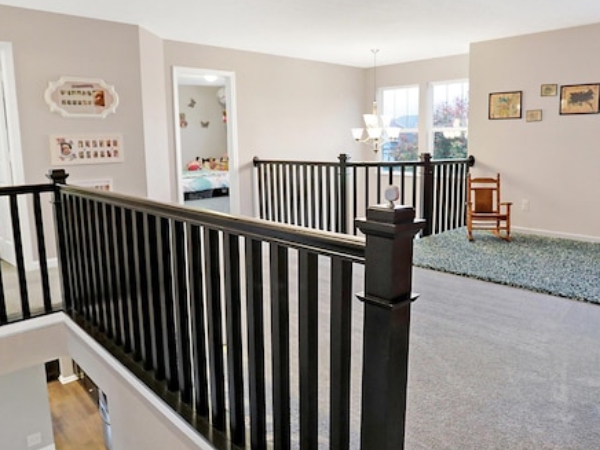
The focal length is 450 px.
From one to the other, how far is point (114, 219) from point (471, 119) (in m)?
4.89

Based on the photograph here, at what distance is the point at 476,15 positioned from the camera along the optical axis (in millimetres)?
4295

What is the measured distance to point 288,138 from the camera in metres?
6.67

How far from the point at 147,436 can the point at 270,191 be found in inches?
156

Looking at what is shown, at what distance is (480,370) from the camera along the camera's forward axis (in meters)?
2.33

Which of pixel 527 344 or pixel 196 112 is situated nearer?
pixel 527 344

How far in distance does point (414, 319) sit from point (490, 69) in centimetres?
393

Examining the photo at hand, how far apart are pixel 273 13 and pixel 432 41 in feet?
7.51

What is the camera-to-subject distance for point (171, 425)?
208cm

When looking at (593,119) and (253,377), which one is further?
(593,119)

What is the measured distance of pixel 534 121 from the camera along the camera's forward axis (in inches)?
205

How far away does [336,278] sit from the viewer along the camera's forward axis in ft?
4.08

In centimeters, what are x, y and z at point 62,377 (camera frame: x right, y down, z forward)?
(-289, 186, 589)

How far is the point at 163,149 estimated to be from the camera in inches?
205

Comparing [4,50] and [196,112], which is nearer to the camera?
[4,50]

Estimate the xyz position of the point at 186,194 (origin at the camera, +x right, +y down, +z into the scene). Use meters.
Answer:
(-1.76, -0.49, 7.29)

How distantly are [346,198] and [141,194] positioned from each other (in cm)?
217

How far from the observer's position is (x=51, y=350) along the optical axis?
3.23 metres

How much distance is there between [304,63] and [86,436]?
18.5 feet

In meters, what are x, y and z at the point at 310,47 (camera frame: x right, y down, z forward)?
(0.14, -2.31, 5.83)

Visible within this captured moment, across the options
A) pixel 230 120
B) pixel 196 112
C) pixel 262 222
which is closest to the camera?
pixel 262 222

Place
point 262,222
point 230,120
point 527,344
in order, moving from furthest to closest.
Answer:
1. point 230,120
2. point 527,344
3. point 262,222

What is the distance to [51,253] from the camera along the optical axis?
14.6ft
